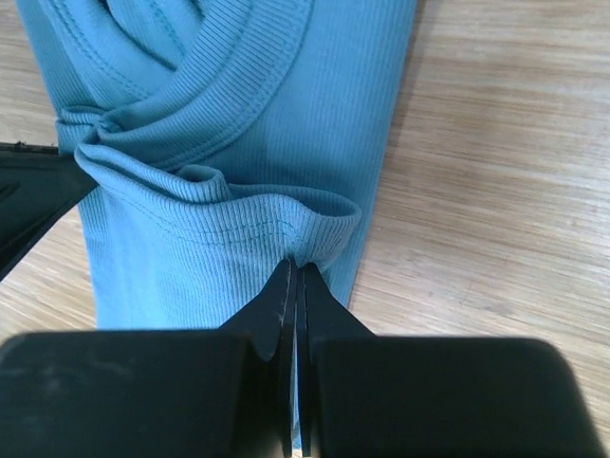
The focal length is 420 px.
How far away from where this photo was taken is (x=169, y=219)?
0.484ft

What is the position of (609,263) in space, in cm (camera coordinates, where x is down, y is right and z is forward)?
(1.1, 9.2, 12.4)

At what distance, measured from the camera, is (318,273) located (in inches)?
5.06

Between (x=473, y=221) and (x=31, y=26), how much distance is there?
7.56 inches

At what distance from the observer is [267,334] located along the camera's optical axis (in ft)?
0.263

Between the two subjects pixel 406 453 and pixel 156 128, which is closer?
pixel 406 453

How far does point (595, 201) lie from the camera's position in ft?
0.389

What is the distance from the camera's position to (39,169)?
0.559 feet

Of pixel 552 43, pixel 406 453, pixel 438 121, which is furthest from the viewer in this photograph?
pixel 438 121

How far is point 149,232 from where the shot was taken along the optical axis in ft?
0.550

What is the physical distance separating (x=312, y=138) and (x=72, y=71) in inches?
4.47

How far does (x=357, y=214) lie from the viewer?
14.1 centimetres

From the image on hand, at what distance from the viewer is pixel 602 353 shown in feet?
0.451

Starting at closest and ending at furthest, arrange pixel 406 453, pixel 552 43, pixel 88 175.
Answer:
1. pixel 406 453
2. pixel 552 43
3. pixel 88 175

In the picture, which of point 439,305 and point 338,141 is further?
point 439,305

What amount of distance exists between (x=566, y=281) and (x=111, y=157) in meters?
0.166

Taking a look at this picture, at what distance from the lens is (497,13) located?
10.9 cm

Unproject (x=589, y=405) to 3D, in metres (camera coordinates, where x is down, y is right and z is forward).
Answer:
(0.014, 0.022, 0.032)

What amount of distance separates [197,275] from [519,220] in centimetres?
11.6

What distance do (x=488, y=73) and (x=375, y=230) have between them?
0.214 feet

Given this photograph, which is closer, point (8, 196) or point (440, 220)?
point (440, 220)

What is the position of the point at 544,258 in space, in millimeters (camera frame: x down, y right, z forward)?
(10, 77, 132)

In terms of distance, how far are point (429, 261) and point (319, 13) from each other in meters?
0.092
